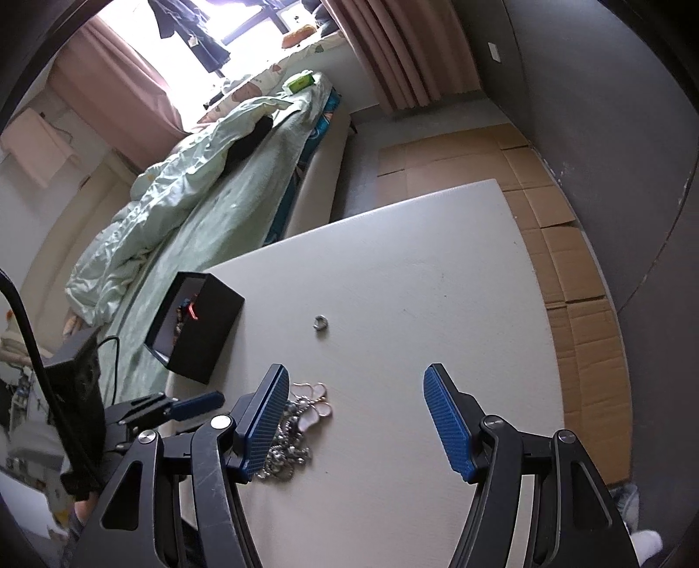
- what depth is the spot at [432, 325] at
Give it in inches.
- Its depth is about 7.3 in.
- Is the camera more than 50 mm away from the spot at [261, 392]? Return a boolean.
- true
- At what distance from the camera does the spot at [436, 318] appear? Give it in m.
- Roughly 0.187 m from the viewpoint.
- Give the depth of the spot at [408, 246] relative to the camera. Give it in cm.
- I'd estimate 23.1 cm.
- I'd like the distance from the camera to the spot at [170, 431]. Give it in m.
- It's about 0.259 m away.
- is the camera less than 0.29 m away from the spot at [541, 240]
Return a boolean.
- false
